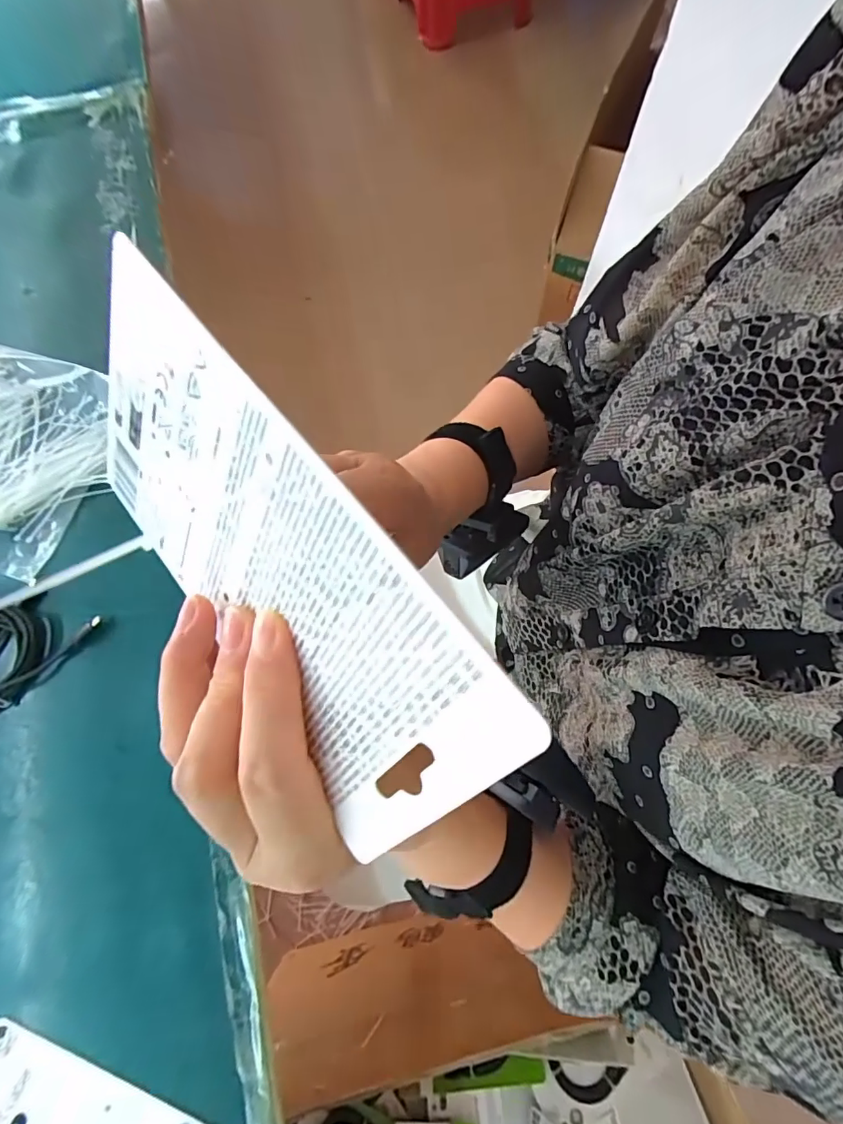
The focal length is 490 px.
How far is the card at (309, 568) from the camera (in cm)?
14.7
